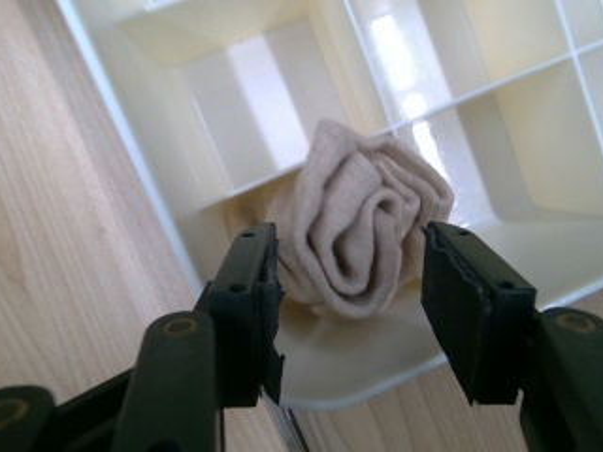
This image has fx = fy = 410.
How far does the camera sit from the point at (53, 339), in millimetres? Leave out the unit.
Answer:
174
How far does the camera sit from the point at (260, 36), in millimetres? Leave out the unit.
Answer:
165
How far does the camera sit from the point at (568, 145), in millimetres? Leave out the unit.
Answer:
143
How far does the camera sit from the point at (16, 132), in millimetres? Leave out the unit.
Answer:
165
